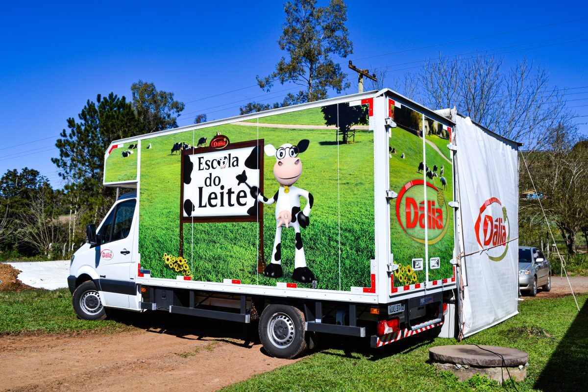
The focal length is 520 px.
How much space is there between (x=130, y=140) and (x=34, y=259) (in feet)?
83.5

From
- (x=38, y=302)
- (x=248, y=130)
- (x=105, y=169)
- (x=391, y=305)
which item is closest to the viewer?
(x=391, y=305)

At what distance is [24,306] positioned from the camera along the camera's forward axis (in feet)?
39.5

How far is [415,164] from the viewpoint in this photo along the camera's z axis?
7062 millimetres

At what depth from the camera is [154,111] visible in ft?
140

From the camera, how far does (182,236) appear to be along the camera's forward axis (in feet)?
27.3

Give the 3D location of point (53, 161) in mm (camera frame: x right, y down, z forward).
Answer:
(-13585, -1925, 29391)

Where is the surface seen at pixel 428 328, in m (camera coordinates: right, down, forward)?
(1.92, 1.88, 7.39)

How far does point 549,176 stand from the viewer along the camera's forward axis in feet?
78.1

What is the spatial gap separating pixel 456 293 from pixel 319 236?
8.68 feet

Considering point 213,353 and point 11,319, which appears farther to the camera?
point 11,319

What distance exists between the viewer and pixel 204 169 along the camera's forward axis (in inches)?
321

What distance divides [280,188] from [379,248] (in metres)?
1.72

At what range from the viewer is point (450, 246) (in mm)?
7871

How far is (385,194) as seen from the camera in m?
6.27

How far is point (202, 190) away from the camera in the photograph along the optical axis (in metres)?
8.12

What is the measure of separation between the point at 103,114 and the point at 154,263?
77.0 ft

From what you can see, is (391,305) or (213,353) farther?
(213,353)

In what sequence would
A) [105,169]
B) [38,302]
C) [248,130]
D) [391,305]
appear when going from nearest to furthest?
[391,305]
[248,130]
[105,169]
[38,302]

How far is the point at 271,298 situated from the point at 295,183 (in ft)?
5.54

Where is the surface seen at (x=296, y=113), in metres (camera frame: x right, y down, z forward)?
(0.03, -1.13, 7.13)

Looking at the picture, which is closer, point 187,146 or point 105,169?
point 187,146

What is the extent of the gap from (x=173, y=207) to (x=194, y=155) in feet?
3.09
